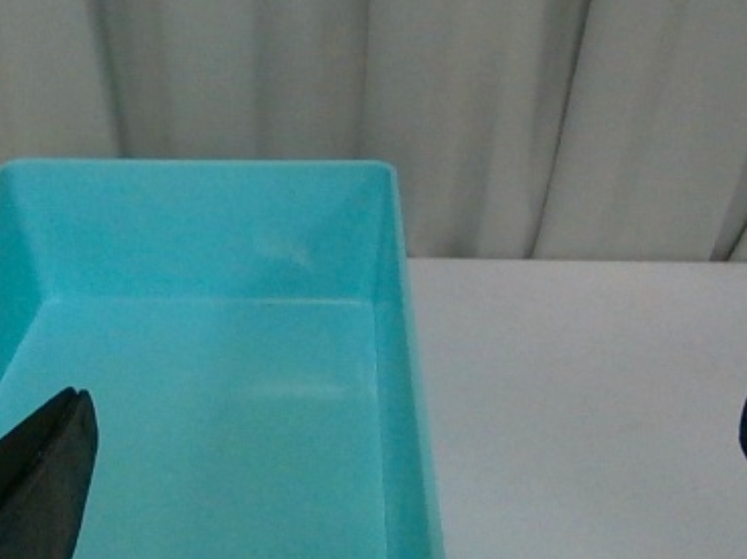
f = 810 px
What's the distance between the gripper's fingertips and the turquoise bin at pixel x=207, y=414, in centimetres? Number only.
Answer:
36.3
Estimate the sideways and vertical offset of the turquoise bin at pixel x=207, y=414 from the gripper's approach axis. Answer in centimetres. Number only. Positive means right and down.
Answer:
[-7.9, 24.4]
